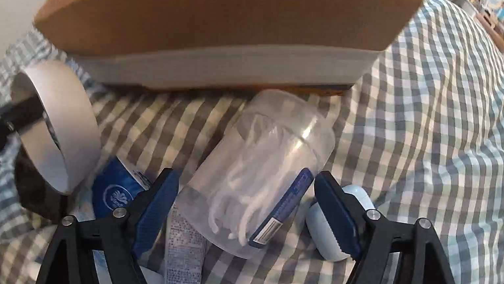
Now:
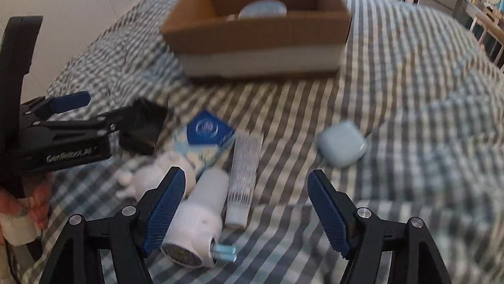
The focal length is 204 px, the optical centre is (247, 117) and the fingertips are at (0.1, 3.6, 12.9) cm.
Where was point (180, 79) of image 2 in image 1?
[92, 86]
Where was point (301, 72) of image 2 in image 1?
[293, 83]
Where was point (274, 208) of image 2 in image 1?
out of view
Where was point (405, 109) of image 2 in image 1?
[435, 162]
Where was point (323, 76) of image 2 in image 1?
[325, 91]
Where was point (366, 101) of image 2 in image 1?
[388, 141]
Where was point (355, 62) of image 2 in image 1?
[376, 67]
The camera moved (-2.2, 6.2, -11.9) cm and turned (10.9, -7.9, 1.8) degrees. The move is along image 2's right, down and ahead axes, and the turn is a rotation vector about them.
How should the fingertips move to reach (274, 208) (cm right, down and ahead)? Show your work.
Match in image 1: out of view, so can't triangulate
Depth ≈ 17.2 cm
Right of the camera ≈ 2.5 cm
Down from the camera ≈ 8.3 cm
Offset = (right, down, depth) − fingertips = (2.5, 8.3, 17.2) − (0.1, 3.6, 12.9) = (2.4, 4.7, 4.3) cm
Between the fingers? no
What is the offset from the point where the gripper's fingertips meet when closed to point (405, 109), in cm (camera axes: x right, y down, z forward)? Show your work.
Match in image 1: (435, 162)
Lens distortion: too large to triangulate
Depth ≈ 20.5 cm
Right of the camera ≈ 20.6 cm
Down from the camera ≈ -1.0 cm
Offset = (right, down, depth) − fingertips = (20.6, -1.0, 20.5) − (0.1, 3.6, 12.9) = (20.5, -4.6, 7.6) cm
Between the fingers? no
